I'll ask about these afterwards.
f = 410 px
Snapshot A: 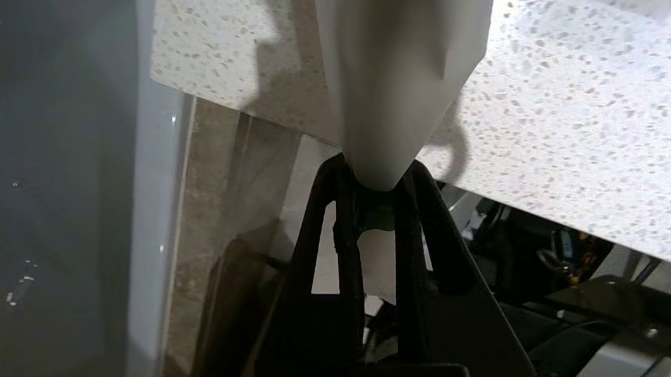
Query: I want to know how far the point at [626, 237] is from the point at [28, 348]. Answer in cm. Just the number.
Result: 121.5
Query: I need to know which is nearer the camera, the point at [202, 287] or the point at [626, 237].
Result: point at [626, 237]
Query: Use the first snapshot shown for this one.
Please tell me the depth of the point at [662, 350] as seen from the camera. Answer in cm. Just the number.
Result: 40.9
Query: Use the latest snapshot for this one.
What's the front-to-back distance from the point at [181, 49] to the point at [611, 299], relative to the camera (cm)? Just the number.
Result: 19.7
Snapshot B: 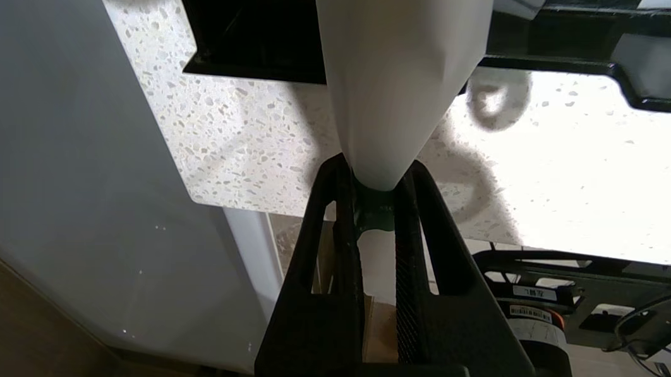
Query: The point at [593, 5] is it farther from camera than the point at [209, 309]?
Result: No.
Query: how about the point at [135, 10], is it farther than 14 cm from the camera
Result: Yes.
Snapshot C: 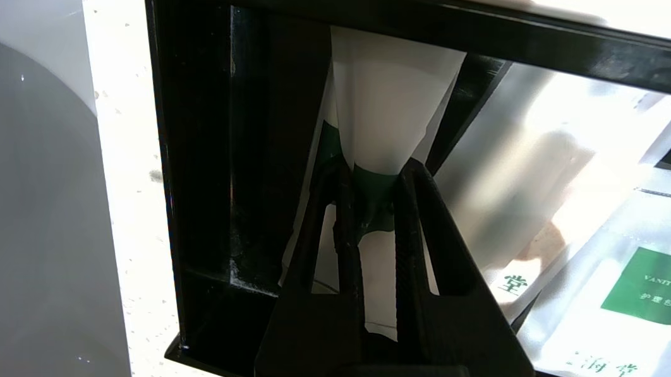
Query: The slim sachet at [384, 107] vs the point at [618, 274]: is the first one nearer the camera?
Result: Yes.
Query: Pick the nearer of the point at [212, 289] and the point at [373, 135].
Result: point at [373, 135]
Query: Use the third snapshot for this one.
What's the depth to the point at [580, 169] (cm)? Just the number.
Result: 11.9
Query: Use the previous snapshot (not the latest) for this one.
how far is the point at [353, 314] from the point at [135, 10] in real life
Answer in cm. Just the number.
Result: 15.9
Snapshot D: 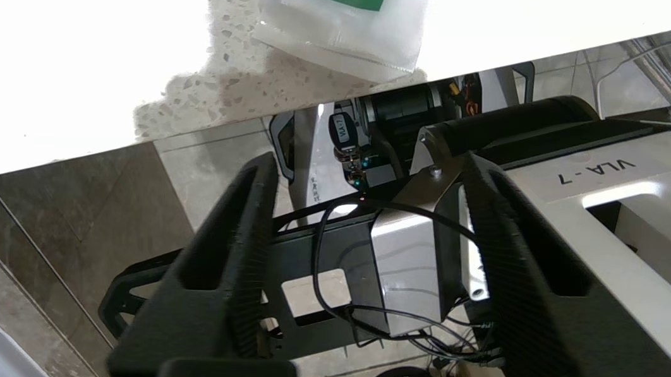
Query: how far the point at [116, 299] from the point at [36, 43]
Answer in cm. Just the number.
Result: 23.9
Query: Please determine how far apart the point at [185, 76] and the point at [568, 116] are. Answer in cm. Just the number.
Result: 39.6
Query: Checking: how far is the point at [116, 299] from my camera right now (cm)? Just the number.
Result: 33.8
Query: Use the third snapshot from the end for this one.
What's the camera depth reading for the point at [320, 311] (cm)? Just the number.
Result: 8.3
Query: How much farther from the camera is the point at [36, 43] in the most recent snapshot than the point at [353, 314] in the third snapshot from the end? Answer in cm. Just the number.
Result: 7.9
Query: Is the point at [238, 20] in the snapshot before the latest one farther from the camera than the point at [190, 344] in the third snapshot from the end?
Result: No.
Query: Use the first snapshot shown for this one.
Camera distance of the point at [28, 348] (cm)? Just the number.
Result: 97.9
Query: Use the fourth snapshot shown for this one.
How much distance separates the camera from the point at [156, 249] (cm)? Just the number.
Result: 99.3
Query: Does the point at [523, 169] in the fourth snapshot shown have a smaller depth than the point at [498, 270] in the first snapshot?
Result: Yes.
